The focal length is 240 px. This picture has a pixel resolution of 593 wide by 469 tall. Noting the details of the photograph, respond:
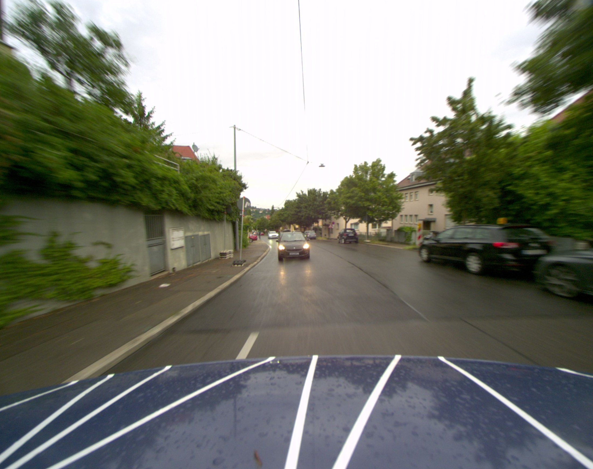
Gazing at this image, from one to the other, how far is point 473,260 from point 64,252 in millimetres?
9833

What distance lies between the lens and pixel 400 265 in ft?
32.1

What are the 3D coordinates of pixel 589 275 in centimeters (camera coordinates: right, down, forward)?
(505, 70, 380)

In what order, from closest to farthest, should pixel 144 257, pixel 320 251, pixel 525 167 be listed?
pixel 144 257 → pixel 525 167 → pixel 320 251

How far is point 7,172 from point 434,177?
43.3ft

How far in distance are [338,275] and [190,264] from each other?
20.2ft

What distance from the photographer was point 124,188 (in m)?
5.79

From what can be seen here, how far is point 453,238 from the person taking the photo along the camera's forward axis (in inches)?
309

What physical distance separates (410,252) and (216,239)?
11.3 meters

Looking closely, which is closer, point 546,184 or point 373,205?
point 546,184

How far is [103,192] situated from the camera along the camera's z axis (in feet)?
19.2

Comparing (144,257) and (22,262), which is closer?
(22,262)

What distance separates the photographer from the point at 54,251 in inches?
198

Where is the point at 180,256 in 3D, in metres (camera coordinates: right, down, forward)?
(-4.36, 0.85, 9.76)

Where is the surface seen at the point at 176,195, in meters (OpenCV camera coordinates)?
(-4.14, -1.35, 8.94)

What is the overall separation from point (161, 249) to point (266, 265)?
4649 mm

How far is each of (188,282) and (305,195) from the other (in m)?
45.0

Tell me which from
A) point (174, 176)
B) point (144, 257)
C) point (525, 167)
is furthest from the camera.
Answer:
point (525, 167)

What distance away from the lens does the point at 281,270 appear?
10162mm

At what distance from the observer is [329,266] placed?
10297mm

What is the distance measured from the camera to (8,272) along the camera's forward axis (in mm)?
4274

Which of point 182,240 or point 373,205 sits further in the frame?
point 373,205

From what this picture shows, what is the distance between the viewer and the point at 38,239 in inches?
189
